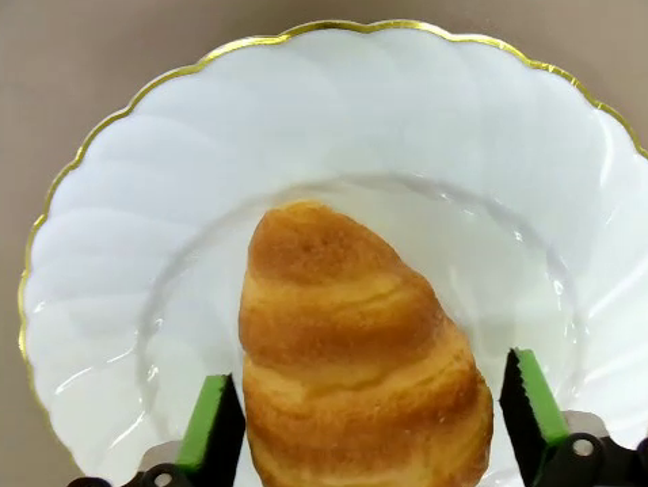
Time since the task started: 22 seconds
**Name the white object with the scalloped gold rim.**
A plate

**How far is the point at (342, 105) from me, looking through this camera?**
Approximately 0.111 metres.

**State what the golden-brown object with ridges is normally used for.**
Eating

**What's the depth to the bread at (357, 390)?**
Approximately 0.107 metres.

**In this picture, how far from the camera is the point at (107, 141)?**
Approximately 0.113 metres.

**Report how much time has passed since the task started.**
22 seconds

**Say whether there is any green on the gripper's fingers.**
Yes

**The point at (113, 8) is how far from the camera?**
Approximately 0.113 metres.

